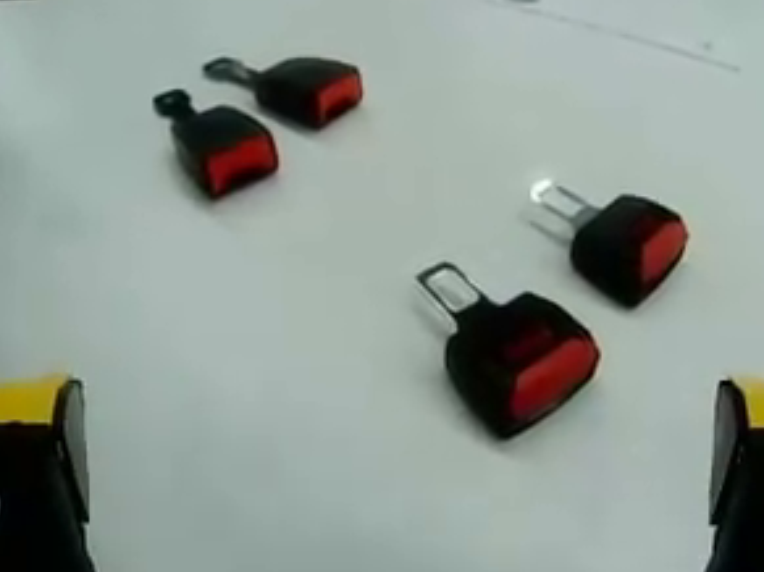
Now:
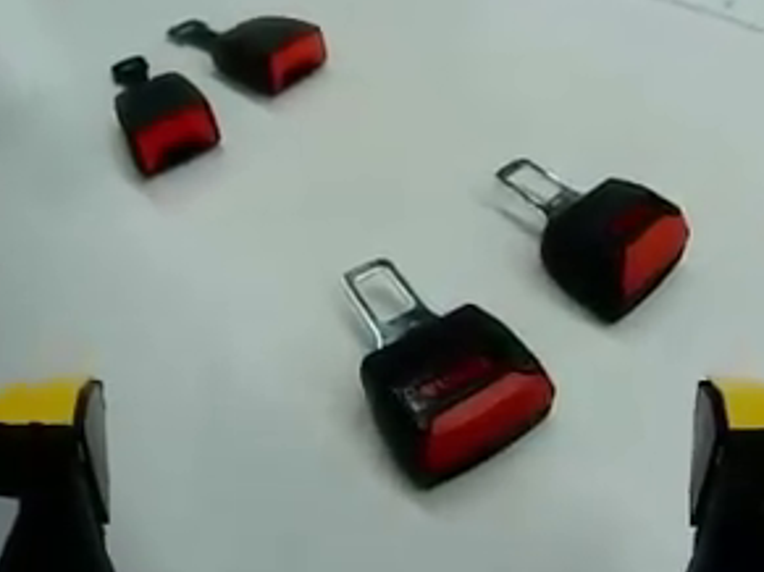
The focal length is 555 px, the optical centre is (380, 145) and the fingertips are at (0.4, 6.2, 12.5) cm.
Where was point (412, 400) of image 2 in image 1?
[492, 366]
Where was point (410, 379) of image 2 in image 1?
[493, 349]
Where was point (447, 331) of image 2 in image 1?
[515, 312]
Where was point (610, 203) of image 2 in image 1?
[625, 214]
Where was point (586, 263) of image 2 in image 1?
[609, 262]
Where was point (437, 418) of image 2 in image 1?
[518, 376]
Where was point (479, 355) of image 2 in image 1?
[543, 328]
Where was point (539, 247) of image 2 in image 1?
[568, 252]
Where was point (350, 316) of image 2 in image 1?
[424, 310]
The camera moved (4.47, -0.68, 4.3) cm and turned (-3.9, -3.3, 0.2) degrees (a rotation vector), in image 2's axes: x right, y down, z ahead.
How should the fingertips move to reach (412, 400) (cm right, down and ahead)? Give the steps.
In image 1: (492, 366)
Lens distortion: too large to triangulate
Depth by eye ≈ 14.6 cm
Right of the camera ≈ 0.9 cm
Down from the camera ≈ 7.3 cm
Offset = (right, down, depth) - fingertips = (0.9, 7.3, 14.6) - (0.4, 6.2, 12.5) = (0.5, 1.1, 2.1) cm
Between the fingers? no
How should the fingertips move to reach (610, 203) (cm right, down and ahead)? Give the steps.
In image 1: (625, 214)
Lens distortion: too large to triangulate
Depth by eye ≈ 20.3 cm
Right of the camera ≈ 9.0 cm
Down from the camera ≈ 2.3 cm
Offset = (right, down, depth) - fingertips = (9.0, 2.3, 20.3) - (0.4, 6.2, 12.5) = (8.6, -3.9, 7.8) cm
Between the fingers? no
